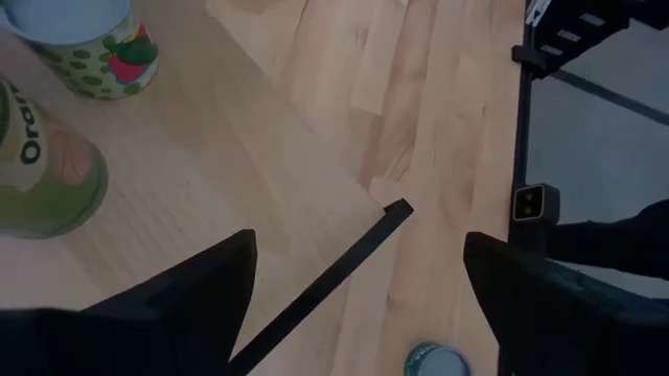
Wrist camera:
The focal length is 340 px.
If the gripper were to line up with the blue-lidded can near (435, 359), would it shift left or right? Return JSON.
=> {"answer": "right"}
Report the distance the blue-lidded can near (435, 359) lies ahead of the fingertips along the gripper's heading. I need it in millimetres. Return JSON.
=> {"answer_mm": 172}
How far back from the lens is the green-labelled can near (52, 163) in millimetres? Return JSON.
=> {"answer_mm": 149}
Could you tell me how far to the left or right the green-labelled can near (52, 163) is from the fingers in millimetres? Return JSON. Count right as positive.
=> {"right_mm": -137}
